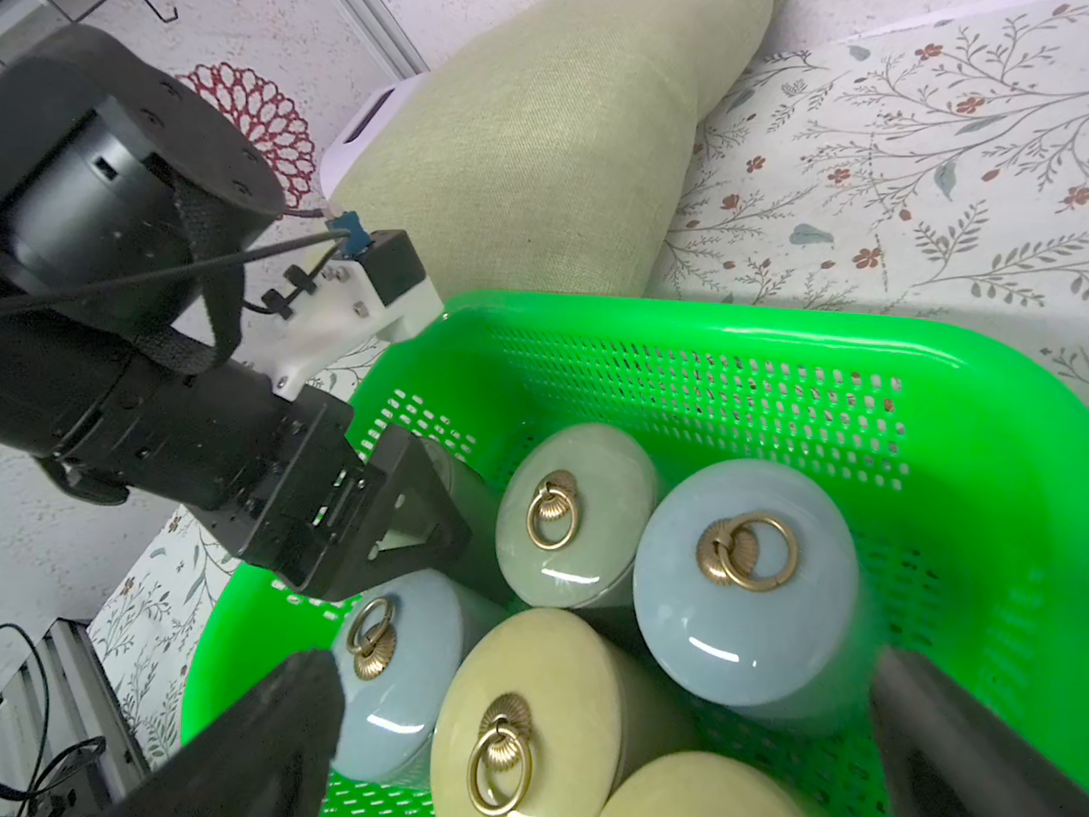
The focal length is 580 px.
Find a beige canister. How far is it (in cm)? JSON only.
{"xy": [557, 716], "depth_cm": 19.8}
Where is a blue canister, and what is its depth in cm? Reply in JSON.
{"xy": [758, 615], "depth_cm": 18.2}
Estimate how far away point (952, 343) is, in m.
0.20
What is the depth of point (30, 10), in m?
0.52
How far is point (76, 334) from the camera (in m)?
0.18
